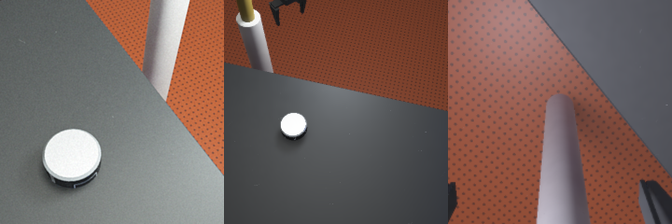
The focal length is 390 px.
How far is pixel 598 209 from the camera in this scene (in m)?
1.414

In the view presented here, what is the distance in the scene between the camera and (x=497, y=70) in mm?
1254

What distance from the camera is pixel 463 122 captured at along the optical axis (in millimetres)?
1307

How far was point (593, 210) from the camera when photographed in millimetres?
1415
